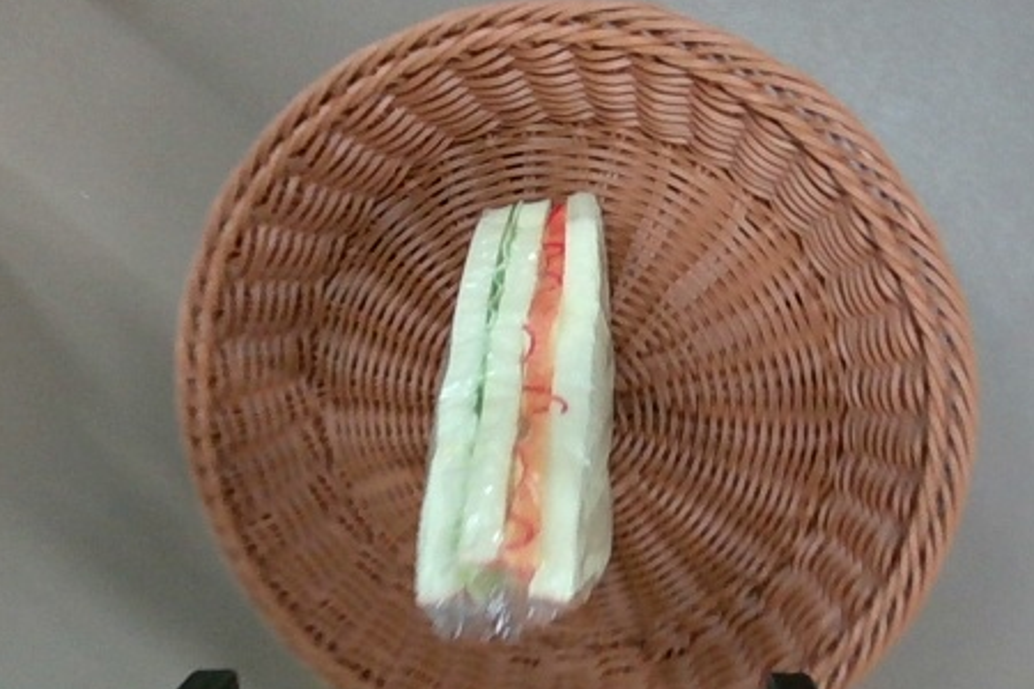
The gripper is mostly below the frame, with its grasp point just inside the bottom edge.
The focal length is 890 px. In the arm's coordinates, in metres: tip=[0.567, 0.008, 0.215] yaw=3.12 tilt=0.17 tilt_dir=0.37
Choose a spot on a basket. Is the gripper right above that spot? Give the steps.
Basket: pixel (791, 455)
Going straight down, the gripper lands at: (594, 486)
Error right in the picture ≈ 0.066 m
Error up in the picture ≈ -0.015 m (measured parallel to the ground, though from here the point appears above the landing spot)
Picture right, in the arm's axes = (cos(yaw), sin(yaw)) = (cos(3.12), sin(3.12)) = (-1.000, 0.022)
Picture up, in the arm's axes = (-sin(yaw), cos(yaw)) = (-0.022, -1.000)
Move = error right × picture right + error up × picture up = 0.066 × (-1.000, 0.022) + (-0.015) × (-0.022, -1.000) = (-0.066, 0.016) m
Target = tip + move = (0.567, 0.008) + (-0.066, 0.016) = (0.501, 0.024) m
Length of the move = √((-0.066)² + 0.016²) = 0.068 m
Lined up (within 0.02 m)? 0.068 ≥ 0.02, so no
